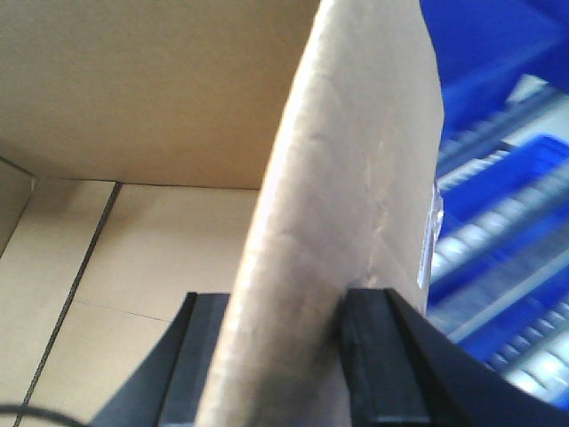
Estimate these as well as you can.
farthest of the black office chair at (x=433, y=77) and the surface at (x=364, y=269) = No black office chair visible
box floor in frame = 1
